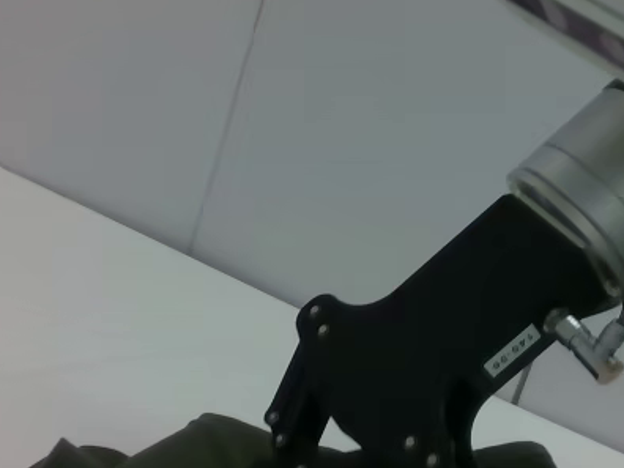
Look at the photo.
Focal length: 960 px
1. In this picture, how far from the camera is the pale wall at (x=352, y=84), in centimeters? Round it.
Approx. 94 centimeters
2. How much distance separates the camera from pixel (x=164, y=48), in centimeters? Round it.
Approx. 104 centimeters
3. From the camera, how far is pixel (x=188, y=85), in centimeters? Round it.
Approx. 103 centimeters
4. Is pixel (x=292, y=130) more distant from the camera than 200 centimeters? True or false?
False
